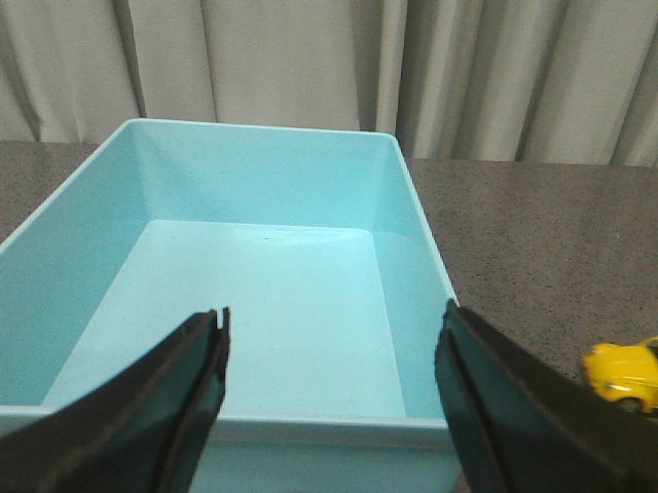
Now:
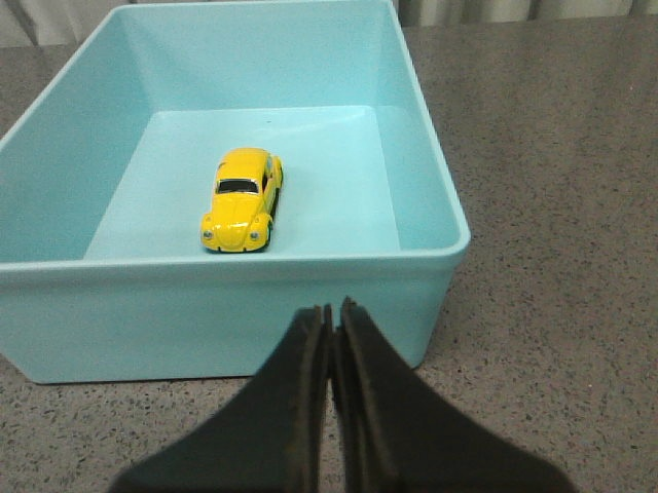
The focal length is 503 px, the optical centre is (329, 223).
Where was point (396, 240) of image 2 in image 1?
[391, 381]
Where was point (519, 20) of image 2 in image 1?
[508, 160]
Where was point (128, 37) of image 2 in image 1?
[137, 147]
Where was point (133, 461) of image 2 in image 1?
out of view
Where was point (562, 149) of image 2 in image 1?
[556, 293]
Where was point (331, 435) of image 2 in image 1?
out of view
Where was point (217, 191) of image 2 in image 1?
hidden
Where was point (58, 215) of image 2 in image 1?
[36, 329]
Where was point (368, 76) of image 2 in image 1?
[367, 203]
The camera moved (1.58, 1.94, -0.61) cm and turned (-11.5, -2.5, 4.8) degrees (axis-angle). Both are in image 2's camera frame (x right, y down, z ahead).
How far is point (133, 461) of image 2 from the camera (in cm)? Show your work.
In image 1: out of view, so can't triangulate
Depth ≈ 24.9 cm
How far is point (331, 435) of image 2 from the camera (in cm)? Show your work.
In image 1: out of view, so can't triangulate
Depth ≈ 25.8 cm
